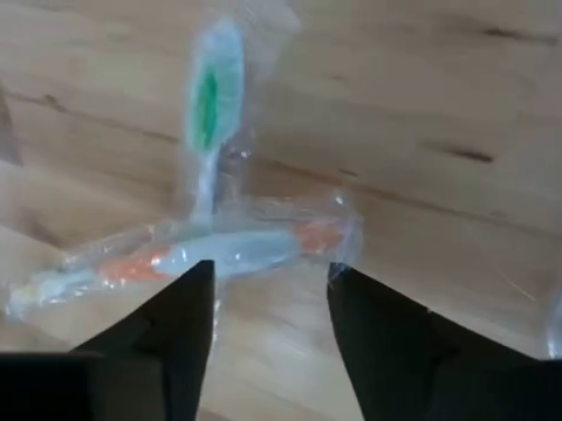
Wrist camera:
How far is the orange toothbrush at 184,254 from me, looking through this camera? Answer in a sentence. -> It's roughly 5.5 inches from the lens.
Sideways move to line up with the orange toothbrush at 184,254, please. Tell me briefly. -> Something like 1.2 inches to the left.
